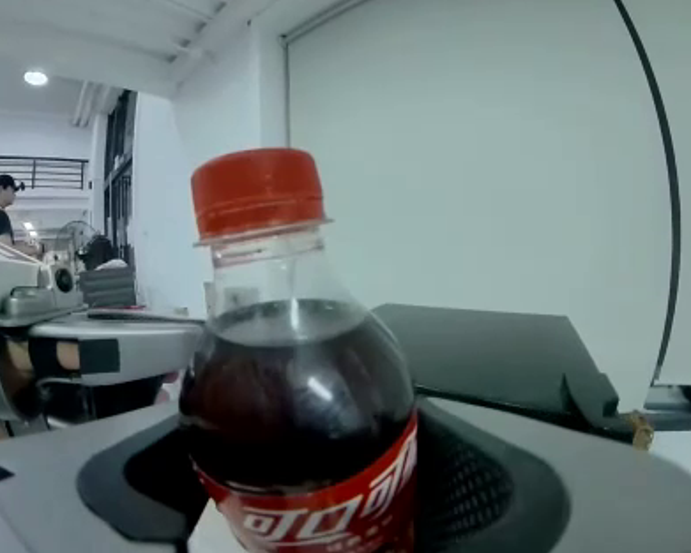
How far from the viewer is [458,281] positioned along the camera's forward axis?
108.2 centimetres

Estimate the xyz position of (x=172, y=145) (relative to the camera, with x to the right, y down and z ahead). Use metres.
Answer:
(-1.475, -1.145, 1.890)

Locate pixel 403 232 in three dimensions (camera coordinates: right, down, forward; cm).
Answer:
(26.0, -19.5, 118.0)

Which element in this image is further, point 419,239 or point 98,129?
point 98,129

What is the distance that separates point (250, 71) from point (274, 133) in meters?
0.440

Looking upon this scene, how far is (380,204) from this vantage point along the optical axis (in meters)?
1.218

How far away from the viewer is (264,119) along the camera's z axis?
51.76 inches

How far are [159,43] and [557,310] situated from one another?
9.725ft

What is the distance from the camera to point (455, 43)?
905 millimetres

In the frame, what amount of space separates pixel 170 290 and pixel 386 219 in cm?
204.3

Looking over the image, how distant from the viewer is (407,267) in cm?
119.4

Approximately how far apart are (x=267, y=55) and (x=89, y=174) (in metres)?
6.724

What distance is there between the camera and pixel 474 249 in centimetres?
103.2

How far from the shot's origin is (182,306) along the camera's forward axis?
2023 millimetres

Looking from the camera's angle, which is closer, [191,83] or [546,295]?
[546,295]

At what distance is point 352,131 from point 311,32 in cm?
75.9

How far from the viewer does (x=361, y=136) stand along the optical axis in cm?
121.5

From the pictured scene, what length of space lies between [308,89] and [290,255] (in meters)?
1.635

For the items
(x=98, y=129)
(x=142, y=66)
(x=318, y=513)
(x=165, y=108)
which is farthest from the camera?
(x=98, y=129)

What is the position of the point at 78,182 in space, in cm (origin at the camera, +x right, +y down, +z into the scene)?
(-663.4, -238.3, 460.8)

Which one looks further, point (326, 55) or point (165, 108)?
point (165, 108)

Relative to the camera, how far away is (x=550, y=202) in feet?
2.792

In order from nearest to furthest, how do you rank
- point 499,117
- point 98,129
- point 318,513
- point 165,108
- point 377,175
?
point 318,513 → point 499,117 → point 377,175 → point 165,108 → point 98,129
